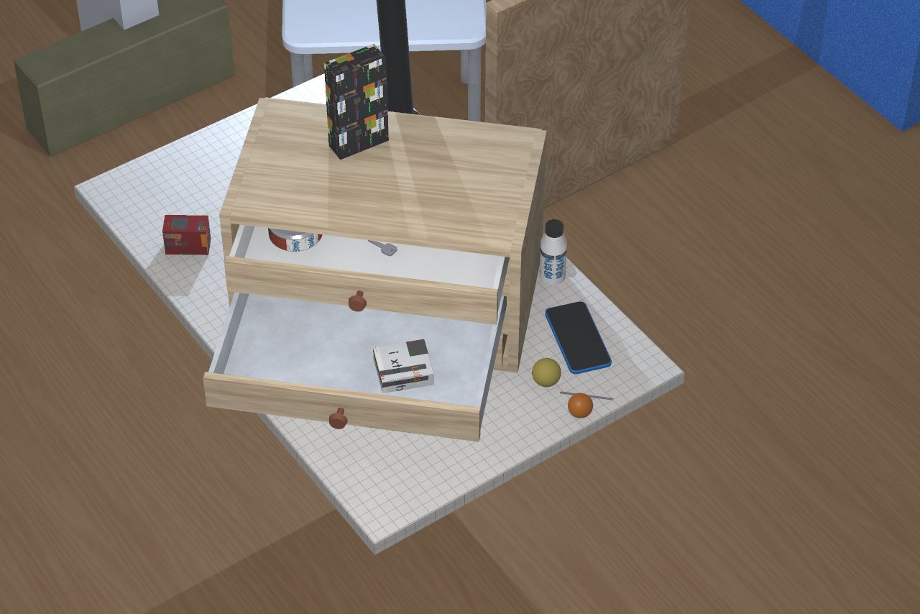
> farther from camera: pixel (609, 293) or the box seen at (186, 234)?
pixel (609, 293)
> camera to the phone seen at (578, 337) distance pls
3.59 metres
> Does pixel (576, 360) lie beyond 7 metres of the camera?
no
> Which is farther away in this picture, pixel (287, 166) or pixel (541, 464)?
pixel (541, 464)
> Depth estimate for pixel (395, 92), please.
3.67 metres
> depth from camera for pixel (382, 265)
3.45 metres
